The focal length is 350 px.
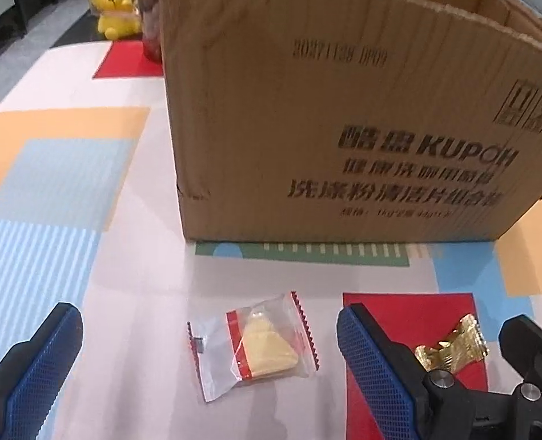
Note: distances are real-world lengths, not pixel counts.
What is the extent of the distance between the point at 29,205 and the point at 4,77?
1.268 meters

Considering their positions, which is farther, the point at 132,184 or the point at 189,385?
the point at 132,184

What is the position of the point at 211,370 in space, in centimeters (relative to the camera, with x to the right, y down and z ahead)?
(-2.7, 7.3, 15.8)

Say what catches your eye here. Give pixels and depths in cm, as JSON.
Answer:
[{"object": "open cardboard box", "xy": [356, 109], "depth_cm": 12.6}, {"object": "yellow bear toy", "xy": [117, 3], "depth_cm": 31.8}, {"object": "yellow wedge snack", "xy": [259, 346], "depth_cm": 16.2}, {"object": "gold candy", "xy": [450, 346], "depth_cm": 17.3}]

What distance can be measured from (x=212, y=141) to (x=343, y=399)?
0.460ft

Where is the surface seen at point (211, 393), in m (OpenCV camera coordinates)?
(-0.026, 0.084, 0.154)

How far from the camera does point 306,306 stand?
0.190 meters

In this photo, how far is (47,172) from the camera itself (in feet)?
0.726

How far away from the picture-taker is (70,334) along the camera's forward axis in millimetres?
92

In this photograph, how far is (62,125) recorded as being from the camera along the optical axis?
0.254 m

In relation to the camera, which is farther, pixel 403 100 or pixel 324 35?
pixel 403 100

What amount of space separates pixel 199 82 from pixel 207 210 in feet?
0.250

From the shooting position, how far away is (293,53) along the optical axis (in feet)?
0.344

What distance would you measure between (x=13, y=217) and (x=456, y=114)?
10.51 inches

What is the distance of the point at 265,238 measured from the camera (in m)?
0.201

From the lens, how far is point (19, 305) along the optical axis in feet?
0.531

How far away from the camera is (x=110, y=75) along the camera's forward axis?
30.2cm

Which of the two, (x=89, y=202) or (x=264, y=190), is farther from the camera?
(x=89, y=202)
